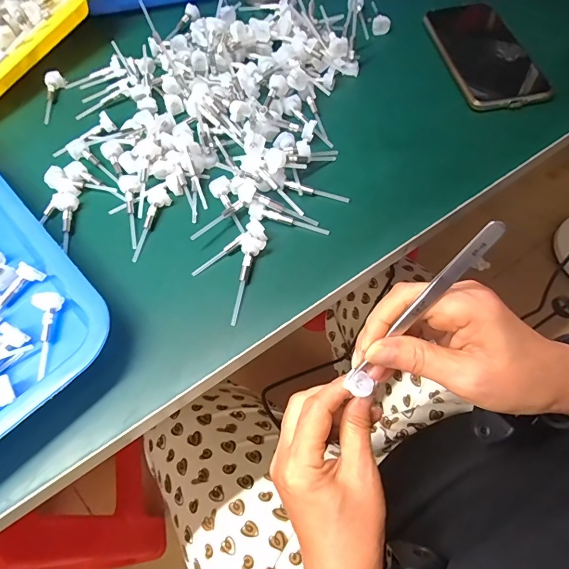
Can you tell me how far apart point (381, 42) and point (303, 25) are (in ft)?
0.331

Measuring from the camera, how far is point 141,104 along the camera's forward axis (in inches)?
15.30

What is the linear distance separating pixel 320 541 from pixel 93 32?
0.591m

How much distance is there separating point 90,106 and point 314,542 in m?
0.443

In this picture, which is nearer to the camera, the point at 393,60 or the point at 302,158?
the point at 302,158

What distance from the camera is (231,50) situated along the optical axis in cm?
41.4

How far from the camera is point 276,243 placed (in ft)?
1.010

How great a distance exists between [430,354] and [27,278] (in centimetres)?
29.5

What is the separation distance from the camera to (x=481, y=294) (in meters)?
0.220

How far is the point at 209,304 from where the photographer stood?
11.21 inches

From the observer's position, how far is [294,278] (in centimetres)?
29.4

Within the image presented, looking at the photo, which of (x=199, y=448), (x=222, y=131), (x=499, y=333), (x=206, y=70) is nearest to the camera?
(x=499, y=333)

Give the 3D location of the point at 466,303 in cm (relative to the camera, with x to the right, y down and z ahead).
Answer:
(10.3, 1.1, 21.8)

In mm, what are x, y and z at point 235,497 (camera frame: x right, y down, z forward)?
(-54, 232, 419)

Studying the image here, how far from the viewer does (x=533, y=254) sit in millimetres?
1039

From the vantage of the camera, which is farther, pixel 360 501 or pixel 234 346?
pixel 234 346

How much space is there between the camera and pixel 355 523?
227mm

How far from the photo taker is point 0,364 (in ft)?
0.860

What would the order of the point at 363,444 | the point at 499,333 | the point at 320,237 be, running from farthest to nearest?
the point at 320,237 > the point at 363,444 > the point at 499,333

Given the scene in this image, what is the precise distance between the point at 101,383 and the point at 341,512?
0.572 ft

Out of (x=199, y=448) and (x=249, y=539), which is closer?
(x=249, y=539)

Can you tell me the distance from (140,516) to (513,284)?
1.077 meters

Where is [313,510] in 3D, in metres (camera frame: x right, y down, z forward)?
(0.017, 0.133, 0.227)
